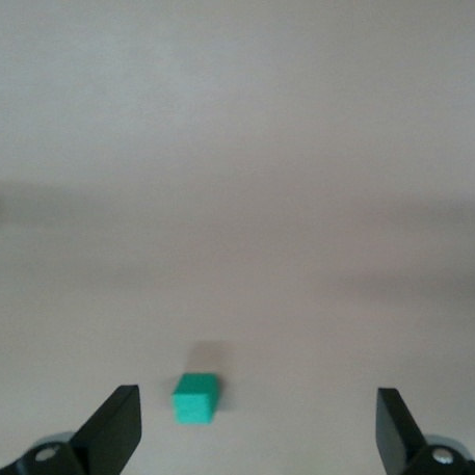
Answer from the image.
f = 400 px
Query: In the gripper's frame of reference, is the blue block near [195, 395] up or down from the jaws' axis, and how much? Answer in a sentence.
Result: Shift 17.6 centimetres down.
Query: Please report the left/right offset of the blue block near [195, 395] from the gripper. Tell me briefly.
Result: From here, 11.1 centimetres left.
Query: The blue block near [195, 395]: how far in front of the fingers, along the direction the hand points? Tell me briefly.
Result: 35.6 centimetres in the pointing direction.
